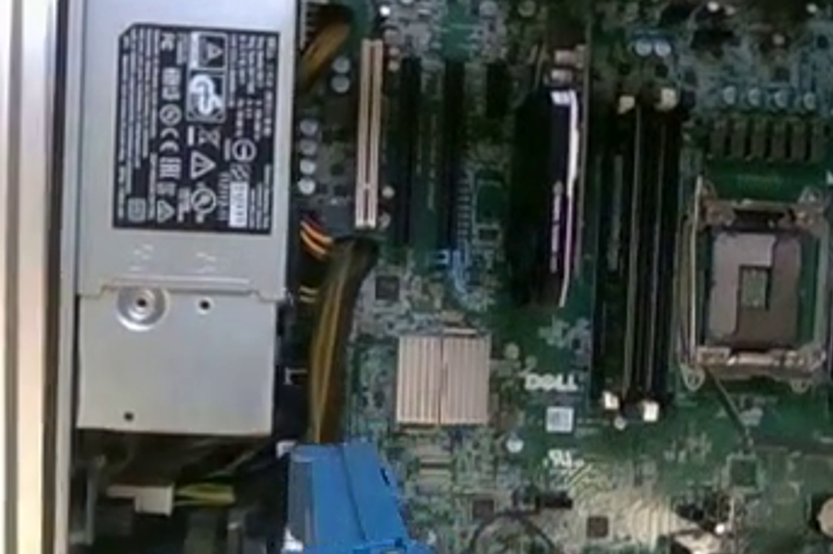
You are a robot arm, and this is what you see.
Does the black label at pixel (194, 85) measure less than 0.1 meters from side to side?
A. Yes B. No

A. Yes

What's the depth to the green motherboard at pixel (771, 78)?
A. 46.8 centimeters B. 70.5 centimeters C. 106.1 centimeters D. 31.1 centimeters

A. 46.8 centimeters

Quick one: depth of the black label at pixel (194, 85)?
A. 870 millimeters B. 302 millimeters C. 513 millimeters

B. 302 millimeters

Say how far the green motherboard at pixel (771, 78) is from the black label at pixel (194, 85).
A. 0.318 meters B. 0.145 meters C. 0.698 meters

A. 0.318 meters

